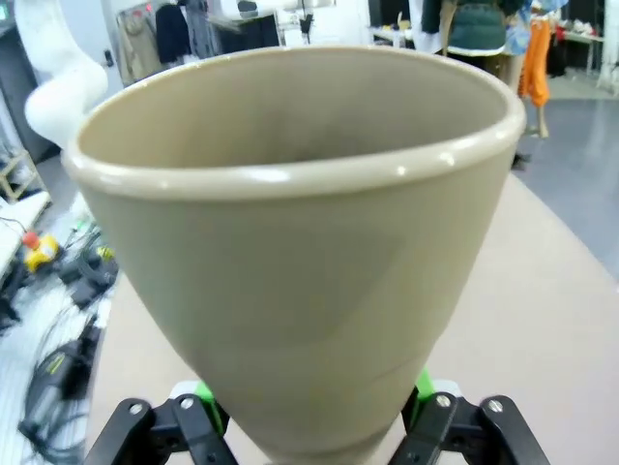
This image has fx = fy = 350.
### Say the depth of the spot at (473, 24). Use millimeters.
1352 millimetres

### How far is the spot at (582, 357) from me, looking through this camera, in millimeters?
250 millimetres

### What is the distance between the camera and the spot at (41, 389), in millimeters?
409 millimetres

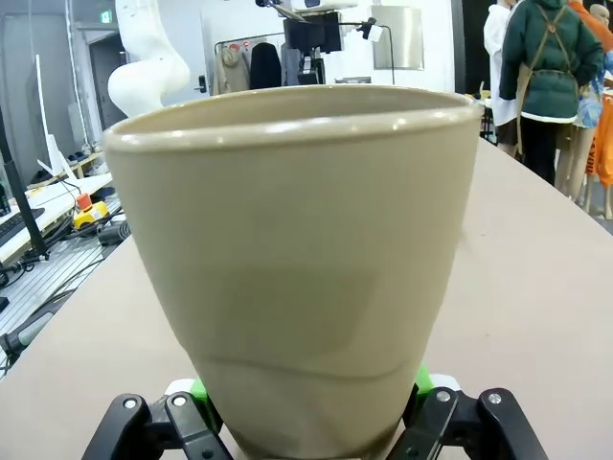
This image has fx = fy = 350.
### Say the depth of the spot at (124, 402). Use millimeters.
89 millimetres

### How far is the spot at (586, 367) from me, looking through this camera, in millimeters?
165 millimetres

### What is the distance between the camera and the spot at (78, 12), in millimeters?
2798 millimetres

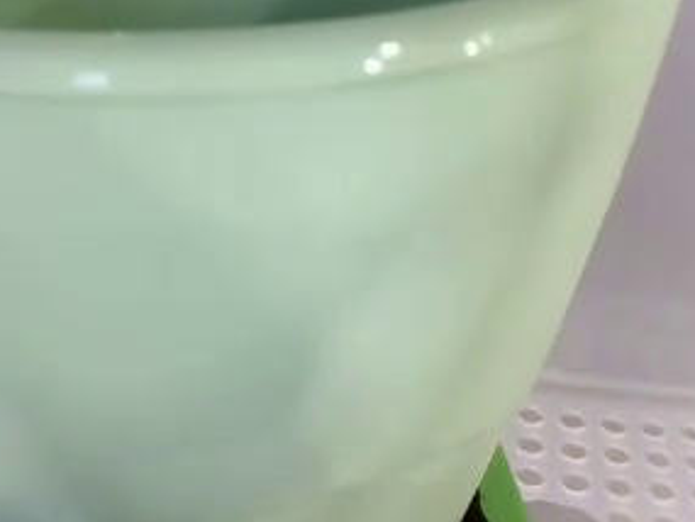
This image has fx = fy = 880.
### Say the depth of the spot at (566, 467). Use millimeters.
261 millimetres

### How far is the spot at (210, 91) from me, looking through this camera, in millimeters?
46 millimetres

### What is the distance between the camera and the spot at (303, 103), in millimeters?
48 millimetres

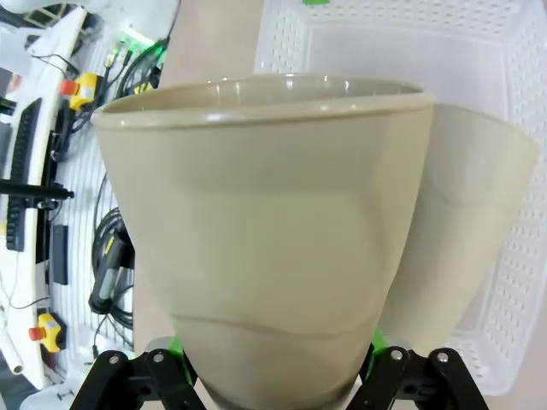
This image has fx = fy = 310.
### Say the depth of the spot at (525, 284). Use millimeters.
198 millimetres

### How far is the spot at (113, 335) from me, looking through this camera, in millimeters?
565 millimetres

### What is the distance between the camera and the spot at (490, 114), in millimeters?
219 millimetres

